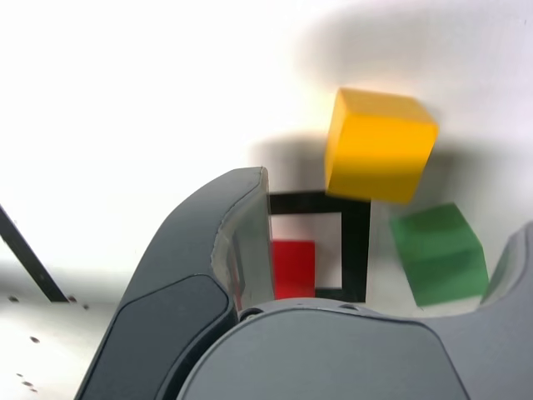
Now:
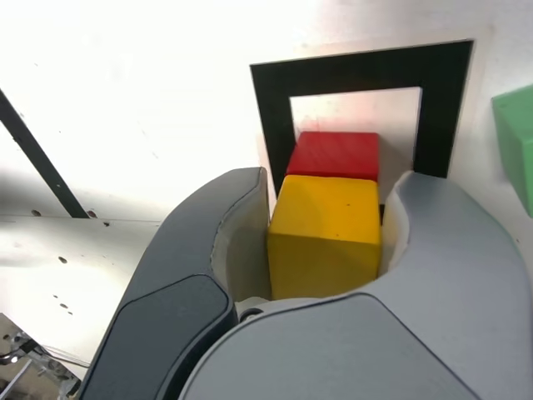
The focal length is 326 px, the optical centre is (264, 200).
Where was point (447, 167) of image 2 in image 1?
[366, 264]
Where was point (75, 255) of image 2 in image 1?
[49, 335]
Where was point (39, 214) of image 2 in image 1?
[17, 300]
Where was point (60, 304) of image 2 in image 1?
[24, 382]
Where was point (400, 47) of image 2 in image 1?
[323, 190]
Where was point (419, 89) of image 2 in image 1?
[341, 213]
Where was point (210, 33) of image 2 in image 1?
[186, 175]
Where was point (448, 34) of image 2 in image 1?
hidden
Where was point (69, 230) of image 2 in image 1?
[46, 314]
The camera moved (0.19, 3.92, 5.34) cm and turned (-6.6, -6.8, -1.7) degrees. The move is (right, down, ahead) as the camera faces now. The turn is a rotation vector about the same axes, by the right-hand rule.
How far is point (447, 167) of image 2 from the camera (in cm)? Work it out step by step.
Same point in image 1: (366, 264)
Lens distortion: small
With the camera's turn undone = (366, 264) rotated by (6.6, 6.8, 1.7) degrees = (407, 231)
Parallax in y = 231 − 167 = 64 px
Pixels from centre = 231 − 200 = 31 px
Depth = (focal length × move down − pixels from centre × move ahead) / parallax = (326 × 3.92 − 31 × 5.34) / 64 = (1277.92 − 165.54) / 64 = 1112.38 / 64 = 17.4 cm
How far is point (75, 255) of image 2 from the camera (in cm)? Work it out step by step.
Same point in image 1: (49, 335)
Lens distortion: small
With the camera's turn undone = (49, 335) rotated by (6.6, 6.8, 1.7) degrees = (104, 280)
Parallax in x = 104 − 75 = 29 px
Pixels from centre = 104 − 264 = -160 px
Depth = (focal length × move right − pixels from centre × move ahead) / parallax = (326 × 0.19 − (-160) × 5.34) / 29 = (61.94 − (-854.4)) / 29 = 916.34 / 29 = 31.6 cm
